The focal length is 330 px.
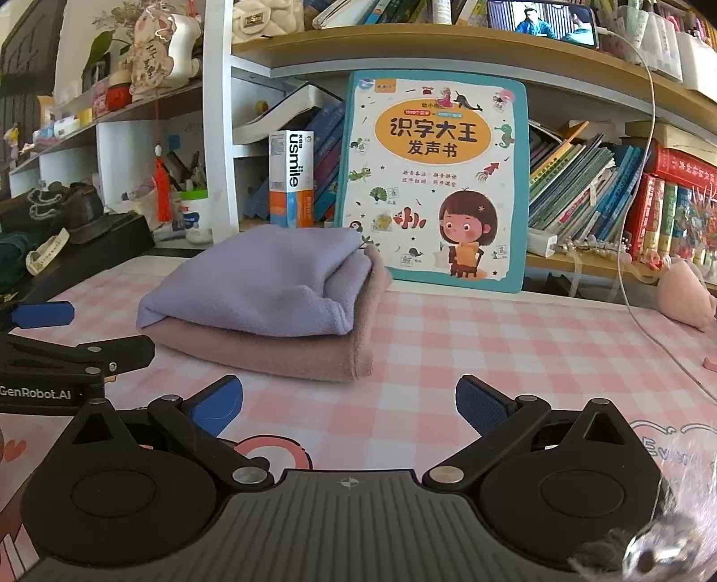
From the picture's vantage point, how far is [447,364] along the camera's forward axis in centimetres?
24.8

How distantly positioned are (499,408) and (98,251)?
1.959ft

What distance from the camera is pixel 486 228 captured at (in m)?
0.369

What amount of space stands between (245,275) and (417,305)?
17.4 centimetres

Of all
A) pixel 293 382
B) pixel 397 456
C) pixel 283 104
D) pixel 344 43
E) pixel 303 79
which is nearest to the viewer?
pixel 397 456

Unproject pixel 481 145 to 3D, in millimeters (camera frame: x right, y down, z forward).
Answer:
(166, -187, 357)

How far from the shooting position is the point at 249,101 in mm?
492

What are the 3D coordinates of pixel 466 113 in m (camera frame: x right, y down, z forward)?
(0.151, -0.233, 0.356)

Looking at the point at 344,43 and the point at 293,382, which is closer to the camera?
the point at 293,382

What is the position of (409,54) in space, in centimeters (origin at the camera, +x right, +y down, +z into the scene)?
(9.3, -36.1, 39.5)

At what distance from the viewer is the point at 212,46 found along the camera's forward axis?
0.351m

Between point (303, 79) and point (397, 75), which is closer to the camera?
point (397, 75)

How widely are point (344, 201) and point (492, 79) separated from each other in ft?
0.865

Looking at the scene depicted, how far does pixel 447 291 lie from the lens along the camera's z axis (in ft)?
1.221

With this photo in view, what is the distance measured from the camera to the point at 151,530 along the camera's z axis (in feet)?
0.117

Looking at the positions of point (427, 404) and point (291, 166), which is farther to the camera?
point (291, 166)

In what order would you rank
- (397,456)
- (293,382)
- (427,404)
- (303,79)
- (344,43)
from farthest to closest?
(303,79) → (344,43) → (293,382) → (427,404) → (397,456)

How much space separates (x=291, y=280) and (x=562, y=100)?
54.7cm

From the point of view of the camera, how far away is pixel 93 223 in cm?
44.3

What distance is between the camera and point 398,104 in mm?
377

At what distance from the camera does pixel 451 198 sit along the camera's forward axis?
14.80 inches

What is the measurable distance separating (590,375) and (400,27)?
0.427m

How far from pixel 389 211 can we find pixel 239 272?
0.677 feet
